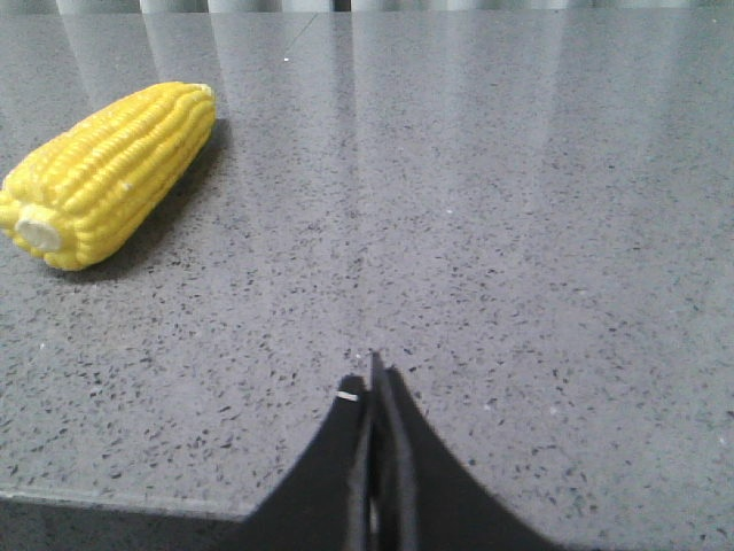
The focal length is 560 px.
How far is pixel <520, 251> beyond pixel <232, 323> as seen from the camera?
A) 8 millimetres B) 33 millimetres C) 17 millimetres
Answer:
B
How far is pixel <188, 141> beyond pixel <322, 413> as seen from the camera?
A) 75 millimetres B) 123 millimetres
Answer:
B
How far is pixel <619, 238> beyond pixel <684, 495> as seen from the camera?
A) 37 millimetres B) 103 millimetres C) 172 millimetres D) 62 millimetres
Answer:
B
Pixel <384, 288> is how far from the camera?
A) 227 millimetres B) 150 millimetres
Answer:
A
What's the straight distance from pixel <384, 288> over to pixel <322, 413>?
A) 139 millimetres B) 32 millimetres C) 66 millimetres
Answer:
C
